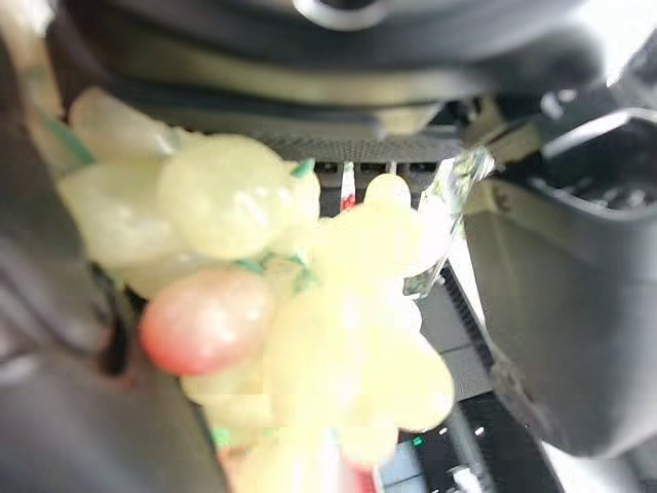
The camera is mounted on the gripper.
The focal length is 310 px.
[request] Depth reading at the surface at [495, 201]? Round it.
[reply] 7 centimetres.
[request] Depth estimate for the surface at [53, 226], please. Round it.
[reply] 6 centimetres.
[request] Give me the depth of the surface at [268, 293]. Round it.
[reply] Estimated at 8 centimetres.
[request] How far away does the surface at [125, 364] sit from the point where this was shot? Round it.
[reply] Around 7 centimetres.
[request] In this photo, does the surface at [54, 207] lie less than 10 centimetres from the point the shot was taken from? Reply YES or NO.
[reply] YES
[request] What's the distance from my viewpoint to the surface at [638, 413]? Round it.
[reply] It's about 7 centimetres away.
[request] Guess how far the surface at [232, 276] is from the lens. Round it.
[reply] I'd say 8 centimetres.
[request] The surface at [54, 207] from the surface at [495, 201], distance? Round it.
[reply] My estimate is 9 centimetres.
